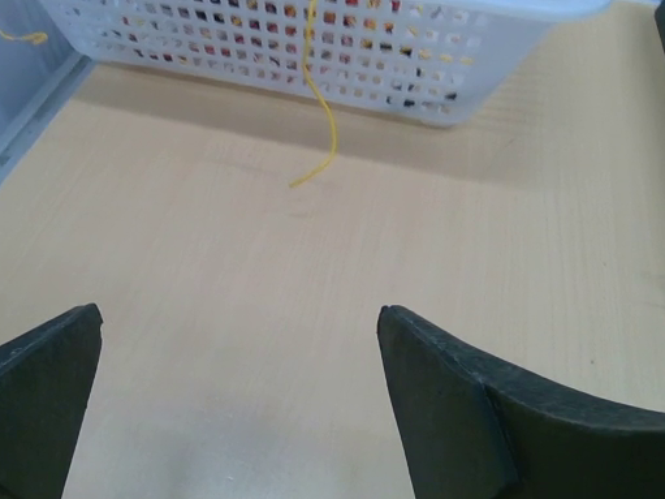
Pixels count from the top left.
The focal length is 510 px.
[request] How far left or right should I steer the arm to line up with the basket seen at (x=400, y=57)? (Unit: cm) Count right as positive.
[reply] 8.2
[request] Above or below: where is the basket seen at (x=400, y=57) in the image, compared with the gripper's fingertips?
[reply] above
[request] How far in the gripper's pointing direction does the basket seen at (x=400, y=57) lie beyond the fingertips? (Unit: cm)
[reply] 17.5
